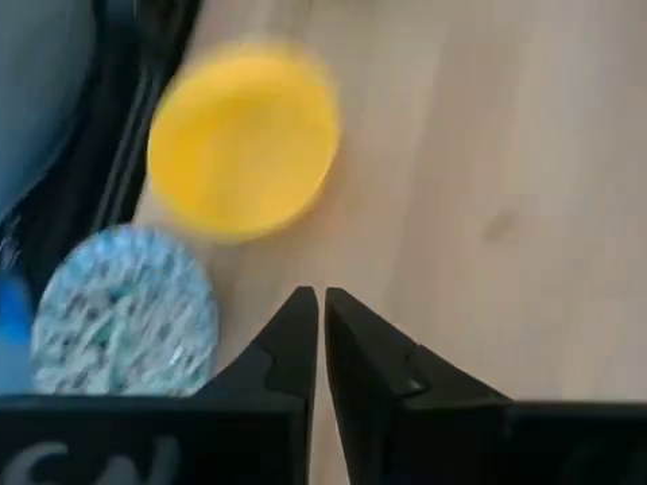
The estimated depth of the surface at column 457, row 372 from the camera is 2.6 inches.
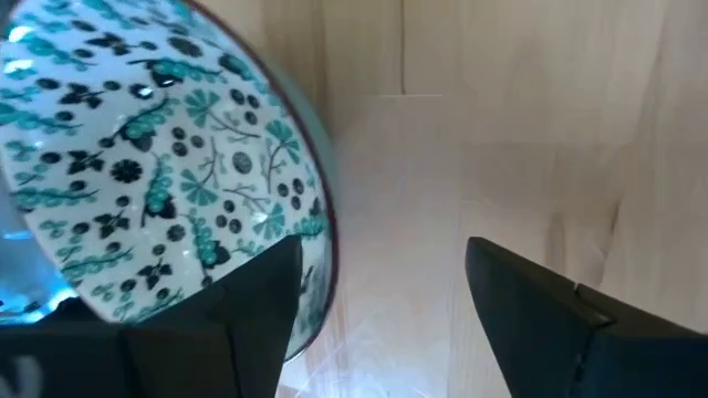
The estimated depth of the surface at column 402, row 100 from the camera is 4.2 inches.
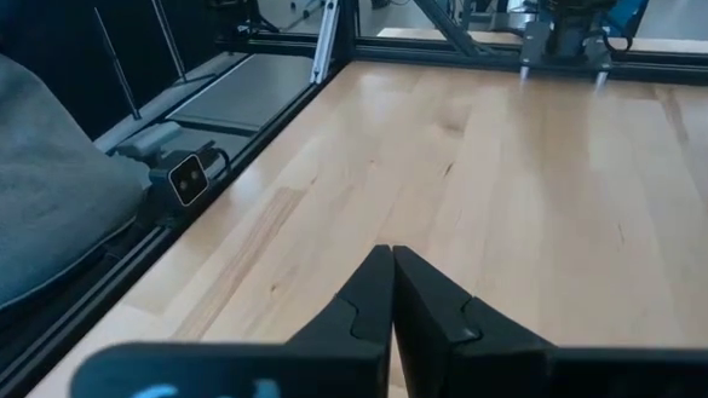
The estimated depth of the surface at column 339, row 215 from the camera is 15.2 inches.
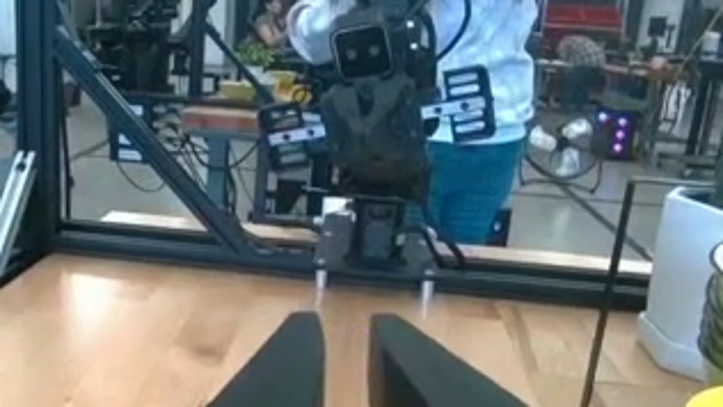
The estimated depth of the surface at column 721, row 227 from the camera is 23.1 inches.
